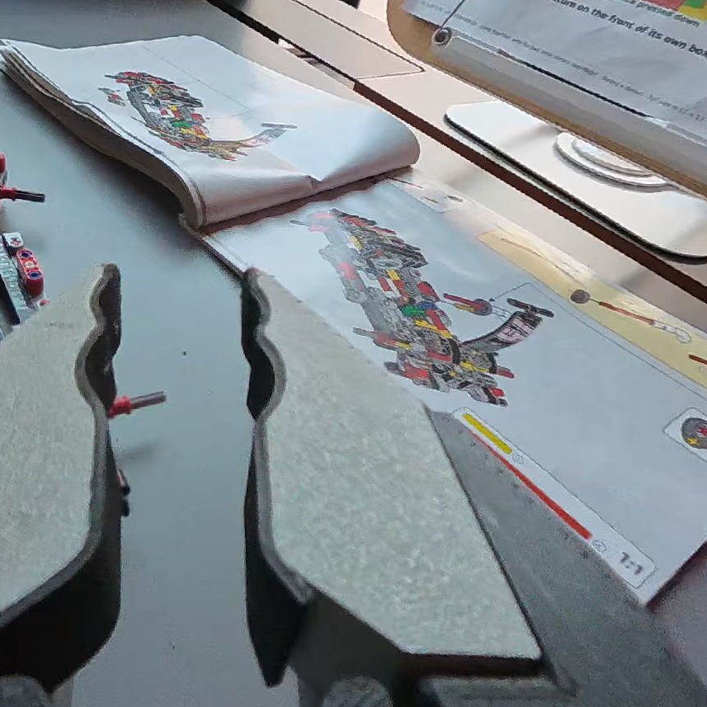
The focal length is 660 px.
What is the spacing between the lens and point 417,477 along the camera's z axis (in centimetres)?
8.9

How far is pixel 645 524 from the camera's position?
0.29 metres

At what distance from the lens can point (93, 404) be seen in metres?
0.09

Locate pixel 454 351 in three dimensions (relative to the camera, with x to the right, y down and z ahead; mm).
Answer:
(42, -1, 340)

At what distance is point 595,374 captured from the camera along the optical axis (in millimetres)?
357

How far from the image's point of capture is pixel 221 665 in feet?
0.64

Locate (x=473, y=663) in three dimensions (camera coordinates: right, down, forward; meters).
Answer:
(0.010, 0.030, 0.069)

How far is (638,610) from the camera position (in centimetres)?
7.8

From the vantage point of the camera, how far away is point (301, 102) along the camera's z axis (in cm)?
48.5

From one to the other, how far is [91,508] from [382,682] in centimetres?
3.6

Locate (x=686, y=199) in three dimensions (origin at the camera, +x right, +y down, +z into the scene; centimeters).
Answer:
(22.5, -11.2, 55.6)

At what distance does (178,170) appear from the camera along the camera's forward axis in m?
0.35

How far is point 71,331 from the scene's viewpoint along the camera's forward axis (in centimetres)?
10.3
